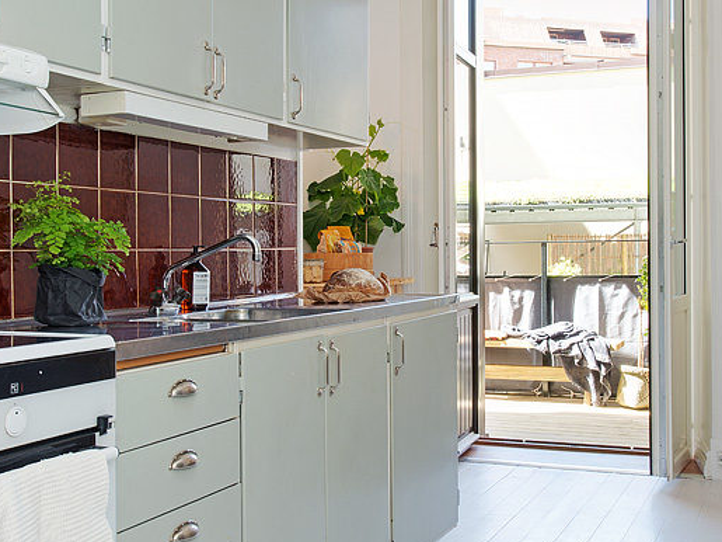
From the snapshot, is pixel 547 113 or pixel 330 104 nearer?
pixel 330 104

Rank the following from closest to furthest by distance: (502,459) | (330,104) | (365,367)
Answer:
(365,367) < (330,104) < (502,459)

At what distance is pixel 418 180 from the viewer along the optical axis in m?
5.13

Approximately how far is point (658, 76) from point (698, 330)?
132 cm

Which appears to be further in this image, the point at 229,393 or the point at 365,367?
the point at 365,367

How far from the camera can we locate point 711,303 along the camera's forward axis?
470 centimetres

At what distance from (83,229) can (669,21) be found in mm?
3377

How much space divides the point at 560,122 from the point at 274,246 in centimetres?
587

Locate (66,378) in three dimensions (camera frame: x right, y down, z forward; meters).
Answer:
(-0.50, 0.18, 1.66)

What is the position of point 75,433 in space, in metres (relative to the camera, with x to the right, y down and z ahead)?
(-0.49, 0.28, 1.69)

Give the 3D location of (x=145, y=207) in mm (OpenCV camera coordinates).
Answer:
(-623, -185, 2829)

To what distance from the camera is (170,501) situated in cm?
197

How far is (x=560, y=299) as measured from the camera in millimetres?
7292

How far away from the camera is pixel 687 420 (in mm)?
4871

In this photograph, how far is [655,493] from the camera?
4.40m

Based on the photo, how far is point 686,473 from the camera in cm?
480

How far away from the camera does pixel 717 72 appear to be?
4628mm

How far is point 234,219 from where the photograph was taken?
329cm

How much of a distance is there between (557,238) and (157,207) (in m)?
5.43

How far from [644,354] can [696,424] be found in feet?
6.16

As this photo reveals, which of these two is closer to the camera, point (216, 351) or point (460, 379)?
point (216, 351)

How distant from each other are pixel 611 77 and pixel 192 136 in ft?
21.0

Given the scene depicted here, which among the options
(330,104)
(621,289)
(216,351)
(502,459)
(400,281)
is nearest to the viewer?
(216,351)
